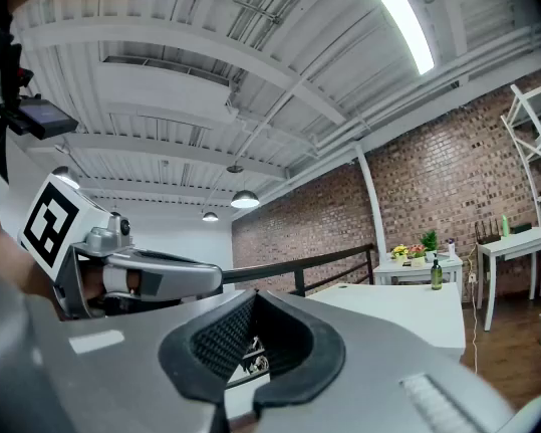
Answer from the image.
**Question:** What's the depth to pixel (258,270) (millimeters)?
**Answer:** About 771 mm from the camera.

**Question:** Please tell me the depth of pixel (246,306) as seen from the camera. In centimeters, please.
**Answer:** Looks like 8.9 cm.

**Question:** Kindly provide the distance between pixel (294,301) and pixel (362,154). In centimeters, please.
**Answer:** Close to 265.0 cm.

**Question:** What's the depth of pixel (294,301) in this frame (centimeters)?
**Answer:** The depth is 8.6 cm.

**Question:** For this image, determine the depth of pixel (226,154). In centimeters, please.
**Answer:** Estimated at 287.2 cm.

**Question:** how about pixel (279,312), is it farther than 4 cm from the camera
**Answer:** yes

